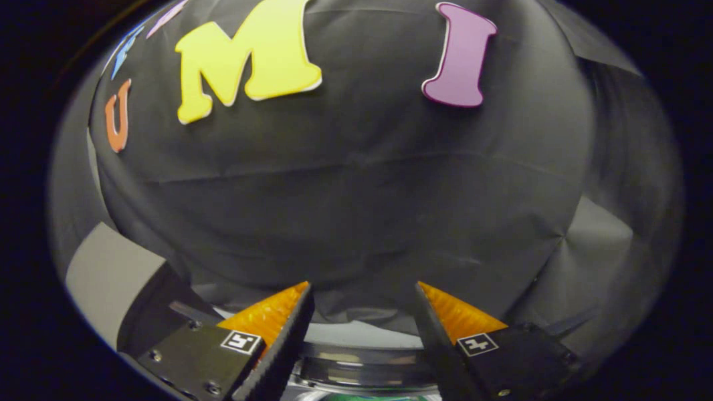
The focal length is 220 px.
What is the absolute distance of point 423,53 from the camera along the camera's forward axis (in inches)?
11.35

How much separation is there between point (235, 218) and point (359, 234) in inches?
14.21

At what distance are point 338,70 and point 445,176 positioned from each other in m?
0.337

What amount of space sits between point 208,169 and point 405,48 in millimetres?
541

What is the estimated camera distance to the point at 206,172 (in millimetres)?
455

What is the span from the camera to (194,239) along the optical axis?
0.608m

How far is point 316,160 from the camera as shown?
43.8 centimetres

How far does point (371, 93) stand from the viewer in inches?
13.78

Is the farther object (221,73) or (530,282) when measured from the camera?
(530,282)

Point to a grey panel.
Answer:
(112, 275)

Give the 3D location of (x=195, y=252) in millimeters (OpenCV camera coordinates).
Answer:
(-641, 228, 647)

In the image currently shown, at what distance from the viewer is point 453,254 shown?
0.562m

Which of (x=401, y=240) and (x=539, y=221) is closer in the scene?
(x=539, y=221)

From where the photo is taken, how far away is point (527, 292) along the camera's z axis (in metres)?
0.427

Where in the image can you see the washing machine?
(362, 356)

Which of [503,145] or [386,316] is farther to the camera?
[386,316]

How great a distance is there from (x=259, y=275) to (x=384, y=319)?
595mm

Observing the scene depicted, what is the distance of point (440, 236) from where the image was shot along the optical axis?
53.9cm

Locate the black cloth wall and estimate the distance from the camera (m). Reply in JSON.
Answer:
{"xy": [349, 195], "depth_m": 0.490}

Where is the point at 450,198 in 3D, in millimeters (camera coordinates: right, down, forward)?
(220, -7, 473)
